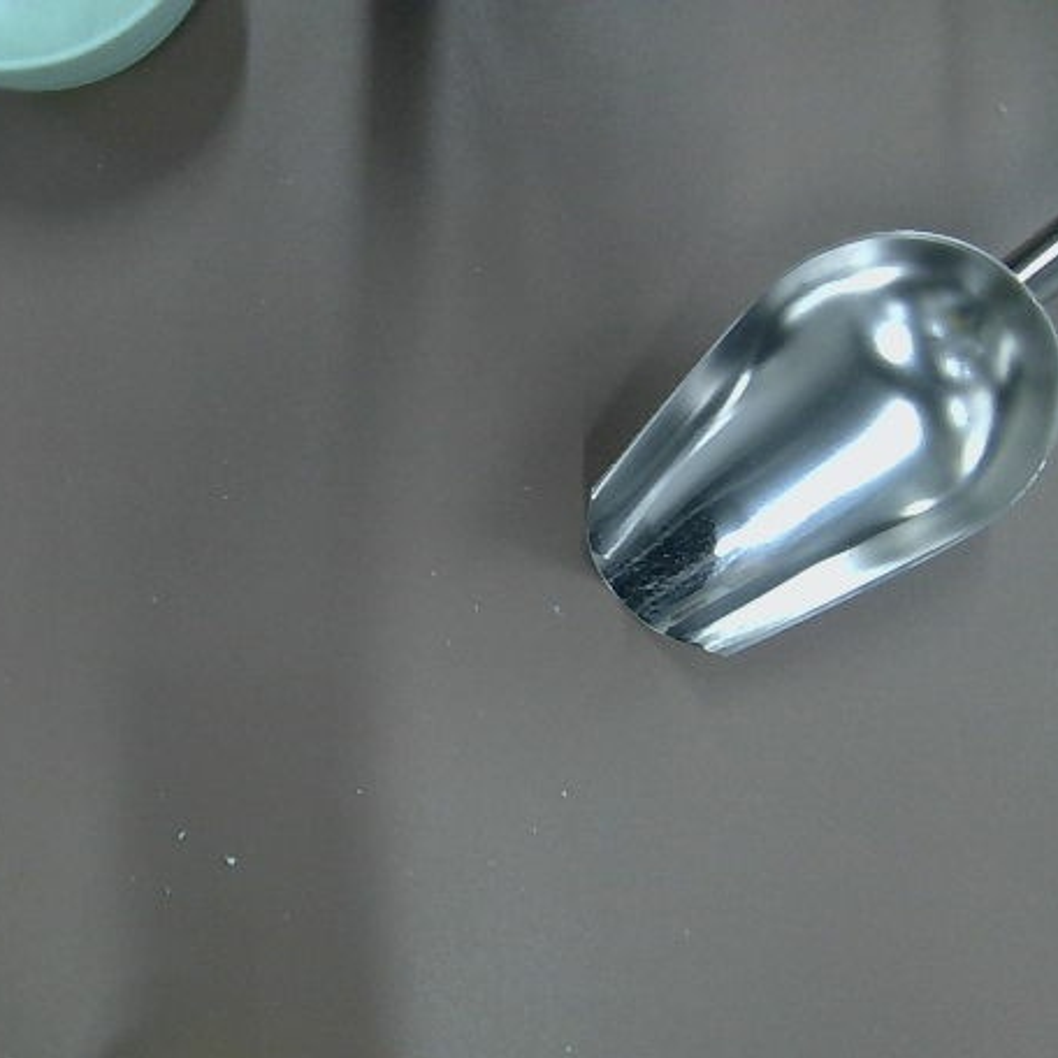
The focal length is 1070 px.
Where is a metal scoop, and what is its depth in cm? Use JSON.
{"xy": [873, 411], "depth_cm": 33.1}
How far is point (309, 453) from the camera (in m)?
0.37
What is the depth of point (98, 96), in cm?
38.1
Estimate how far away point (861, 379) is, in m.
0.33
